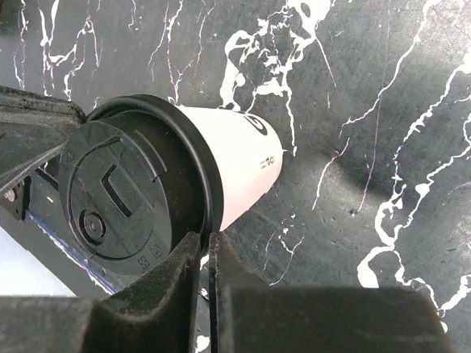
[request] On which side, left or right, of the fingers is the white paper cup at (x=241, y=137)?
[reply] right
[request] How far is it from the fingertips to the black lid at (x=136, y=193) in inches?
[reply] 1.3
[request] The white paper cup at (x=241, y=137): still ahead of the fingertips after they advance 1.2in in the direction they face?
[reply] Yes.
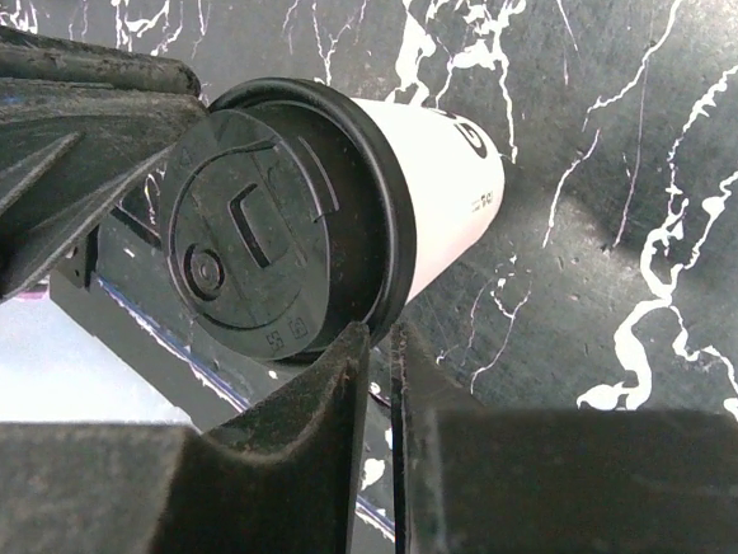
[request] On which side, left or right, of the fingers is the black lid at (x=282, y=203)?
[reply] left
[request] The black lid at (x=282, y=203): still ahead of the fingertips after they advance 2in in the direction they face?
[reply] No.
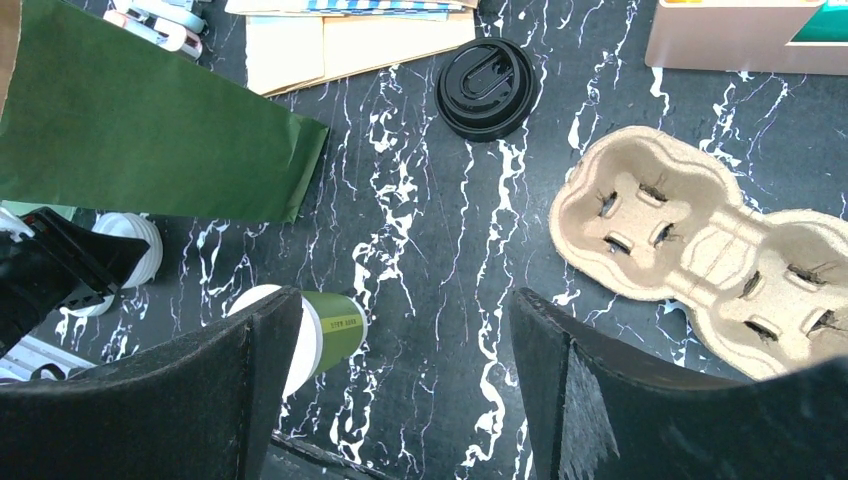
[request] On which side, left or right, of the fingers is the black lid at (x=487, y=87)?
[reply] right
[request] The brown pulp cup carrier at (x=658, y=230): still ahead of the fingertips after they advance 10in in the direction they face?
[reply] No.
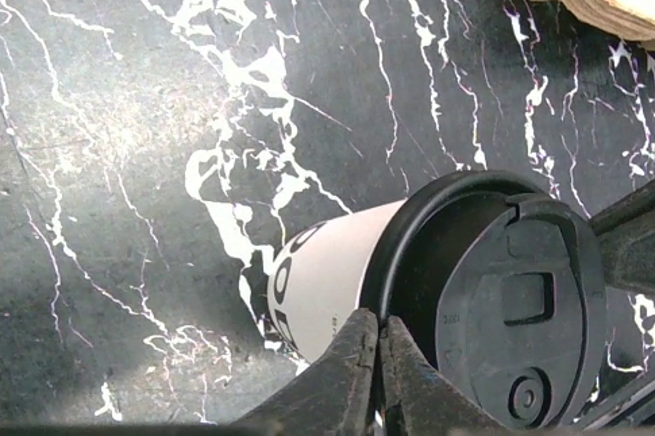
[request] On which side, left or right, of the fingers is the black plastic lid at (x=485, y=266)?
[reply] right
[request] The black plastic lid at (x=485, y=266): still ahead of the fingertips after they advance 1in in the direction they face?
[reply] No.
